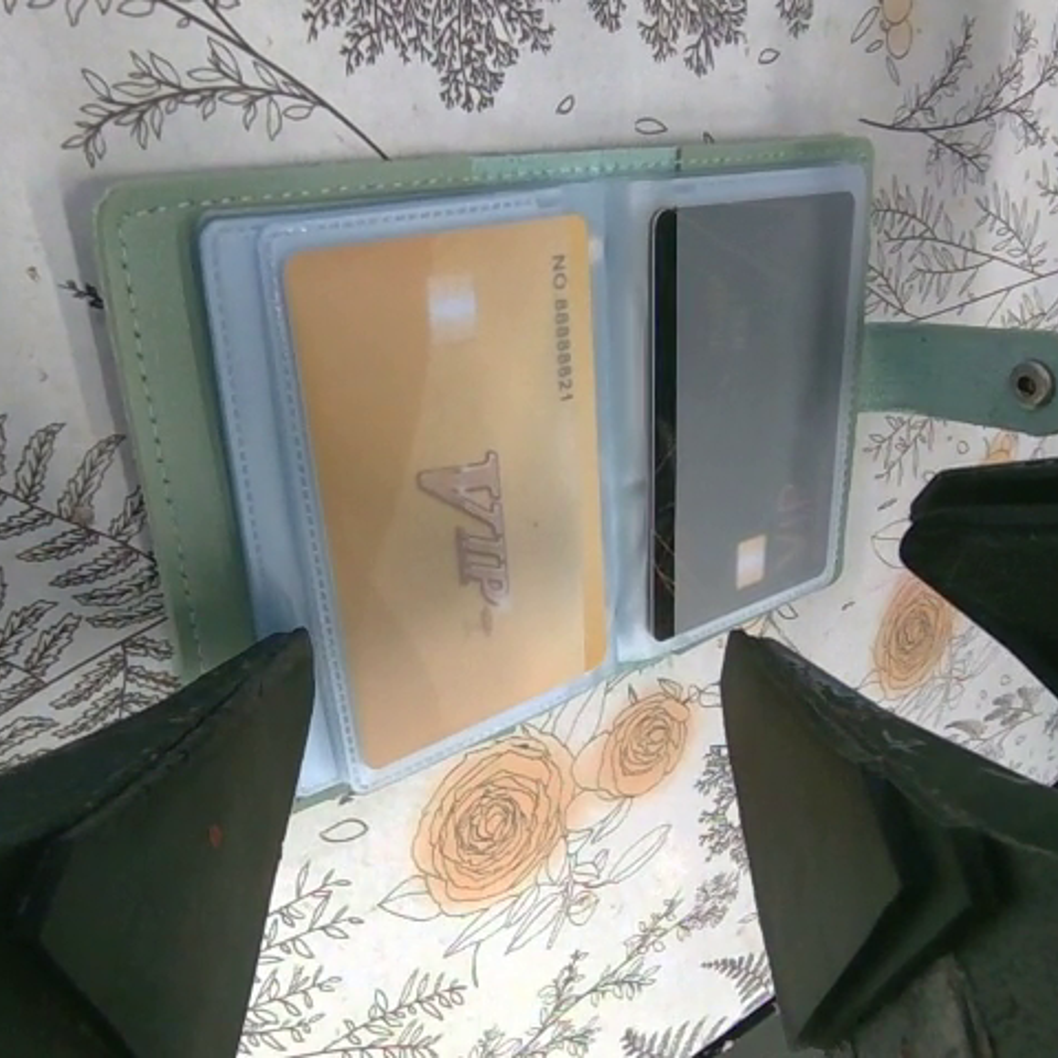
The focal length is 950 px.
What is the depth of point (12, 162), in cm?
11.6
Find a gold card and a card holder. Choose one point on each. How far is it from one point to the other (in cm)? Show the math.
Gold card: pixel (444, 353), depth ≈ 14.7 cm
Card holder: pixel (437, 441), depth ≈ 15.1 cm
Difference in the image plane ≈ 1.3 cm
Depth difference = 15.1 - 14.7 = 0.4 cm
Straight-line distance = sqrt(difference in the image plane^2 + depth difference^2) = sqrt(1.3^2 + 0.4^2) = 1.4 cm
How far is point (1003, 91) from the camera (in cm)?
22.9
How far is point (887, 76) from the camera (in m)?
0.203
